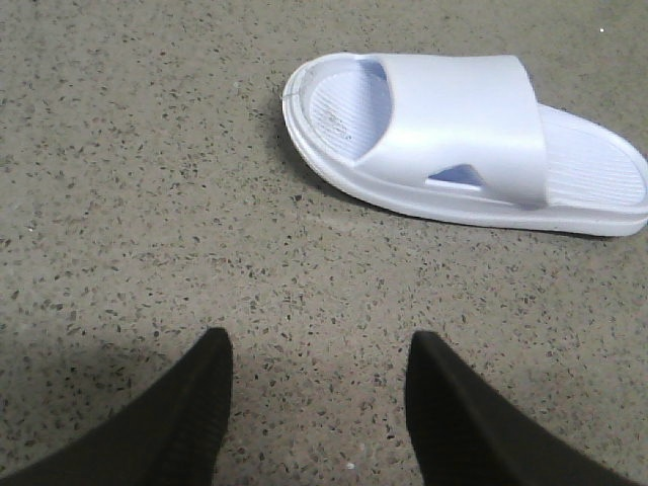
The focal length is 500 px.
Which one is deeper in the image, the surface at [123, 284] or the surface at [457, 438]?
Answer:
the surface at [123, 284]
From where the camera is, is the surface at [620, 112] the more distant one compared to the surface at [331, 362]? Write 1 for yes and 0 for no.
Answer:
1
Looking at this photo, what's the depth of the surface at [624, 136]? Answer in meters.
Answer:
0.382m
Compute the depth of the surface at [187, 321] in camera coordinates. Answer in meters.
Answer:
0.202m
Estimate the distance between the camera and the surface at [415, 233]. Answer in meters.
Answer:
0.265m
